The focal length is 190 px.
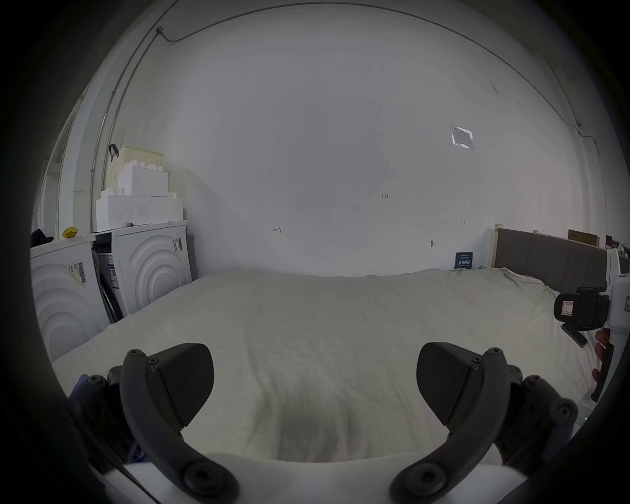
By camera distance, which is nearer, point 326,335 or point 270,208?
point 326,335

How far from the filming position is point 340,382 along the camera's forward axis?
315mm

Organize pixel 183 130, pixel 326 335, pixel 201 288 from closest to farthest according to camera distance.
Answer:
1. pixel 326 335
2. pixel 201 288
3. pixel 183 130

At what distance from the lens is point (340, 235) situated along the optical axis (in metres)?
1.07

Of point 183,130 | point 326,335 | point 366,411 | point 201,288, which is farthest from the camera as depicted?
point 183,130

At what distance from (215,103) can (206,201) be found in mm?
751

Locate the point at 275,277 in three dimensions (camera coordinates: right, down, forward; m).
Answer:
(-0.220, 0.136, 1.002)

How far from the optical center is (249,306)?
639 mm

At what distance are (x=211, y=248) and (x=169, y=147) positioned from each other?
0.91 metres

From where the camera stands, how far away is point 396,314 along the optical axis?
1.872 feet

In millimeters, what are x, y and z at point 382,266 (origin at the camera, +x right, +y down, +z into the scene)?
(406, 83, 1090)

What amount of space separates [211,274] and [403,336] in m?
1.02

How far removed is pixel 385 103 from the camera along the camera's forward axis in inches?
35.32

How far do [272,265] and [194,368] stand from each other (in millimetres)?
1087

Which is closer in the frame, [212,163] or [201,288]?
[201,288]

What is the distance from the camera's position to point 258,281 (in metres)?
0.91

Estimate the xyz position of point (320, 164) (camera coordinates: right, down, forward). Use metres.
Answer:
(0.030, -0.513, 1.003)

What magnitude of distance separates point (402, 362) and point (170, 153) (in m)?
1.79

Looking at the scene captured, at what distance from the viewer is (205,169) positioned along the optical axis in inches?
40.76

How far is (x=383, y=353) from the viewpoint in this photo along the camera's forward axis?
1.282ft

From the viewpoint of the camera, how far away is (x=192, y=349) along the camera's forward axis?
0.226 feet

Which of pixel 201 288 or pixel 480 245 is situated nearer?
pixel 201 288

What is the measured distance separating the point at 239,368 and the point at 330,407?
0.21 m
